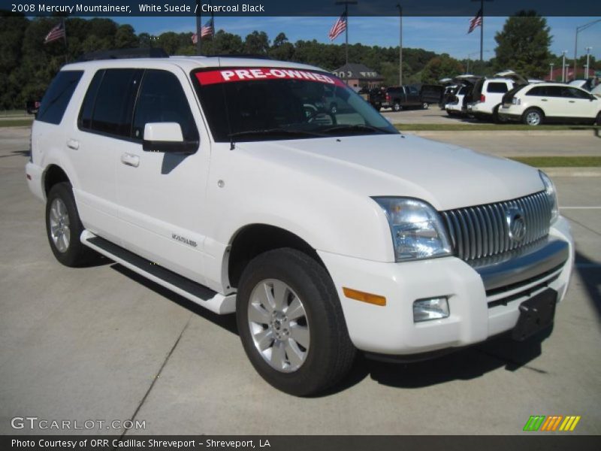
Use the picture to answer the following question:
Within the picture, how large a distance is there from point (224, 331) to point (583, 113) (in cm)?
2331

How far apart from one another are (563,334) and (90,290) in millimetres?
3892

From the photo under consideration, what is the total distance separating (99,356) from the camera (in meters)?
4.13

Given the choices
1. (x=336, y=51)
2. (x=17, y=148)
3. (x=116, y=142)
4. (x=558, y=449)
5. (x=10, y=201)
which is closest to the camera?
(x=558, y=449)

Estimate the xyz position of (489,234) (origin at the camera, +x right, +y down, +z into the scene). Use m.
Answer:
(1.02, 0.05, 3.34)

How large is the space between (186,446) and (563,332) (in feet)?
9.34

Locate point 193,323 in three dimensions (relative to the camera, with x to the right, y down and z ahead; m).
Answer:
(-0.82, 0.75, 4.72)

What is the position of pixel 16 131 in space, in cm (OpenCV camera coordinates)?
(-1175, -391, 2564)

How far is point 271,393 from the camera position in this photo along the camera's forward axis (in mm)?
3633

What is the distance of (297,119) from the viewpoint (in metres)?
4.44

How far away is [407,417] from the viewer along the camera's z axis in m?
3.37

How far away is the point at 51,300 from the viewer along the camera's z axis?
5242 millimetres

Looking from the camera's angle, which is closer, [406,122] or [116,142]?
[116,142]

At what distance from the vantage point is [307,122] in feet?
14.7

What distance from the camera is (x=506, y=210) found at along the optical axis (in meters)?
3.50

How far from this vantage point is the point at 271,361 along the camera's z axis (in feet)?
12.0

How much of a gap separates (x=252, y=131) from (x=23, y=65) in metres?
71.8

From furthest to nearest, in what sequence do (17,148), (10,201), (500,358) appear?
(17,148)
(10,201)
(500,358)

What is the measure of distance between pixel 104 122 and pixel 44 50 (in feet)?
239

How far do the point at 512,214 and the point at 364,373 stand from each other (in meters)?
1.34

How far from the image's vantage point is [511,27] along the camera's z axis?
6512 cm

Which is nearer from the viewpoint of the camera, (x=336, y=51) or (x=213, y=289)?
(x=213, y=289)

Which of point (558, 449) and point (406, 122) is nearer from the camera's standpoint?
point (558, 449)
